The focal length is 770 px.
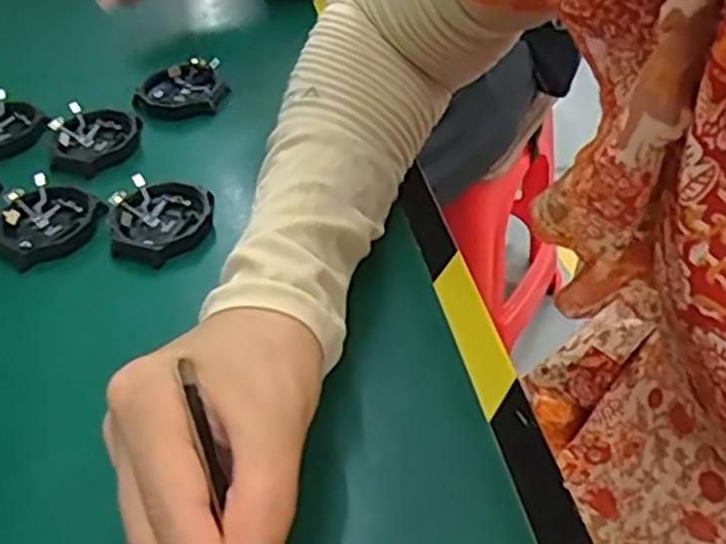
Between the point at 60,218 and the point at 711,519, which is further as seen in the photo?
the point at 60,218

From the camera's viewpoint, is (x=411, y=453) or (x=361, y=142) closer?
(x=411, y=453)

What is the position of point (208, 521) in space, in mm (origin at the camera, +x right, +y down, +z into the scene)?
(-42, 68, 209)

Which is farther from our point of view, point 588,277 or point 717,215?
point 588,277

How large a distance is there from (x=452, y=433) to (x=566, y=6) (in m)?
0.156

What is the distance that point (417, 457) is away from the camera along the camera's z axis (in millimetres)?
284

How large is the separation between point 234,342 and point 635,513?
23.2 cm

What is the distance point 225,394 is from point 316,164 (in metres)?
0.126

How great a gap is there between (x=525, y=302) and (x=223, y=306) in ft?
3.195

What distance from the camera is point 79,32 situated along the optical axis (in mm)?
635

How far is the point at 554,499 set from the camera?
271mm

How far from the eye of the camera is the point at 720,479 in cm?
34.6

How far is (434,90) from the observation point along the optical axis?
38.9 cm

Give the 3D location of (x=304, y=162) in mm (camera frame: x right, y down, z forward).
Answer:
(-25, -47, 325)

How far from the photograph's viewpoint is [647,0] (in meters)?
0.241

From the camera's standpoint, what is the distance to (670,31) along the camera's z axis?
215 mm

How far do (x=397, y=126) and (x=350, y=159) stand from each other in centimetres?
4.0

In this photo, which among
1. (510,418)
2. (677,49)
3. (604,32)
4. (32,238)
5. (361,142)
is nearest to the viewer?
(677,49)

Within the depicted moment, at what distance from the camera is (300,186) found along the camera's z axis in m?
0.315

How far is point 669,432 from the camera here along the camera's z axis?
0.371 metres

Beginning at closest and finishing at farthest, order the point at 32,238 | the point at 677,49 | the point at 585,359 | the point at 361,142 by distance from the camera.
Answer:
the point at 677,49 < the point at 361,142 < the point at 32,238 < the point at 585,359

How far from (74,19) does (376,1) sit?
1.245 ft

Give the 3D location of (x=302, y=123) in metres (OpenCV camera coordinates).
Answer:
(-0.028, -0.067, 0.341)
